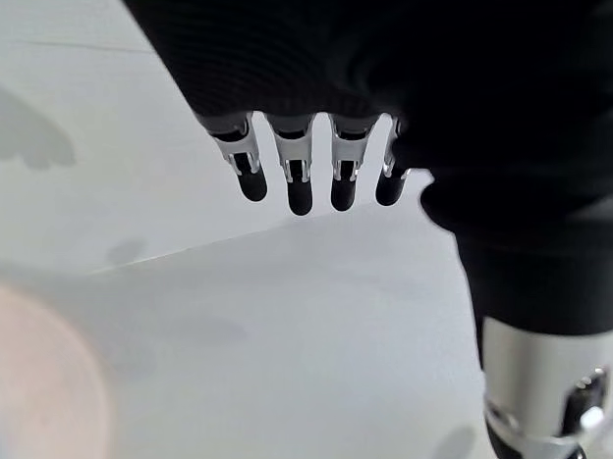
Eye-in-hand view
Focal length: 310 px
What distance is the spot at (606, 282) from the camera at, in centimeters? I'd estimate 6.2cm.
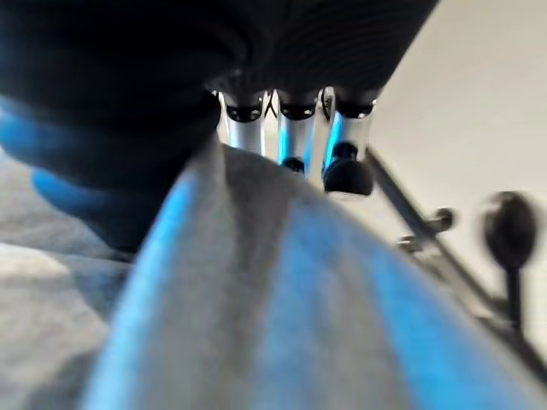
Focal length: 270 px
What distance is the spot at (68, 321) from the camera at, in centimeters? I'd estimate 8.7cm.
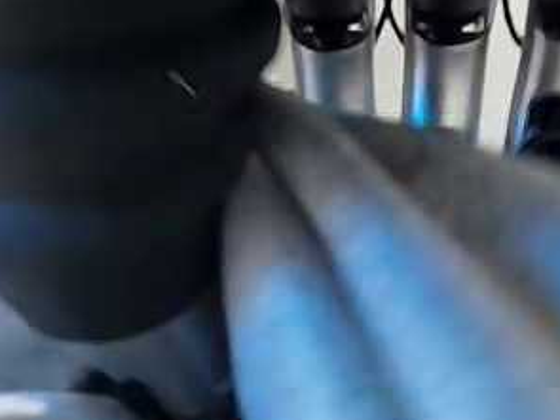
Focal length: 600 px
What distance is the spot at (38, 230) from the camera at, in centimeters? I'd estimate 8.0cm.
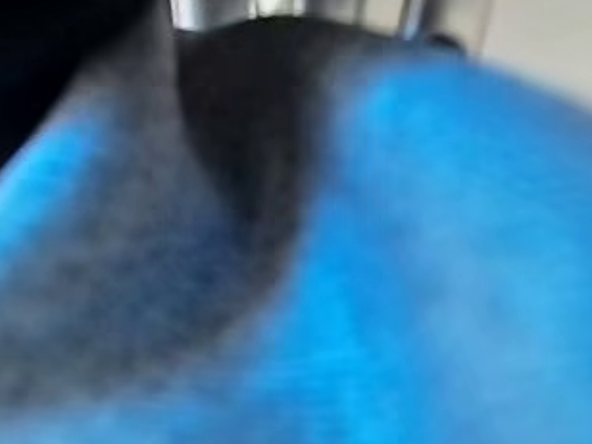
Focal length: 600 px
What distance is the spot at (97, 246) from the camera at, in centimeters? I'd estimate 6.9cm.
